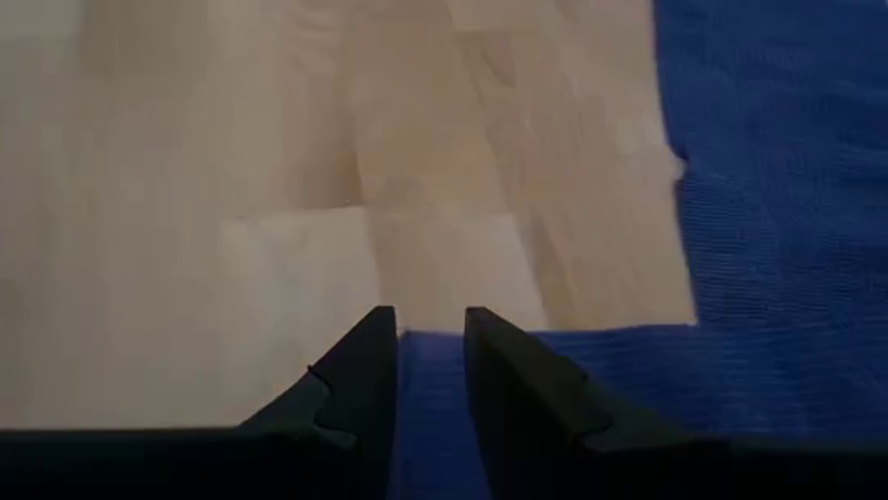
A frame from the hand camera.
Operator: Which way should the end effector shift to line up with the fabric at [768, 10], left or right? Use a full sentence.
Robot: To center on the fabric at [768, 10], the arm must translate right.
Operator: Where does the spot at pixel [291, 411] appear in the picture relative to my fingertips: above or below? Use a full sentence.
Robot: The spot at pixel [291, 411] appears below the fingertips in the picture.
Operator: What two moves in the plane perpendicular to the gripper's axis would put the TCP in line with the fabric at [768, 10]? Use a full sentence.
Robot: The in-plane displacement from the gripper axis to the fabric at [768, 10] amounts to 14.4 cm to the right and 6.8 cm up.
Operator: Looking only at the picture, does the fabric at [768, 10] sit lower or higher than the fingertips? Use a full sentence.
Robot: The fabric at [768, 10] is higher in the picture.
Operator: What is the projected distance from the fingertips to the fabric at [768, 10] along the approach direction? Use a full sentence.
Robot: Projected onto the approach axis, the distance from the fingertips to the fabric at [768, 10] comes to 12.8 cm.
